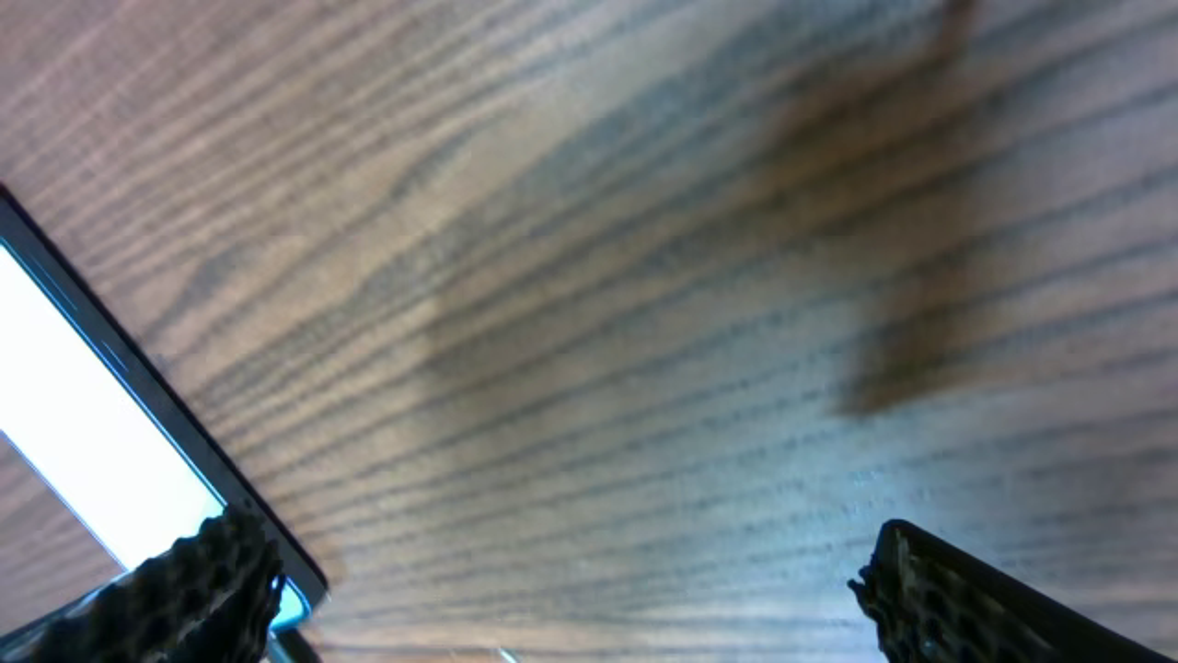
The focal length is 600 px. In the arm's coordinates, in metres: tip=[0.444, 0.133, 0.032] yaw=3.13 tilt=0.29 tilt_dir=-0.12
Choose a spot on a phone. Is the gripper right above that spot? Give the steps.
Phone: at (100, 426)
Spot straight below the gripper: (635, 423)
Error right in the picture ≈ -0.160 m
Error up in the picture ≈ -0.027 m
Picture right, in the arm's axes = (cos(yaw), sin(yaw)) = (cos(3.13), sin(3.13)) = (-1.000, 0.012)
Picture up, in the arm's axes = (-sin(yaw), cos(yaw)) = (-0.012, -1.000)
Move = error right × picture right + error up × picture up = -0.160 × (-1.000, 0.012) + (-0.027) × (-0.012, -1.000) = (0.160, 0.025) m
Goal = tip + move = (0.444, 0.133) + (0.160, 0.025) = (0.604, 0.158) m
Distance to move = √(0.160² + 0.025²) = 0.162 m
Lined up (within 0.02 m)? 0.162 ≥ 0.02, so no
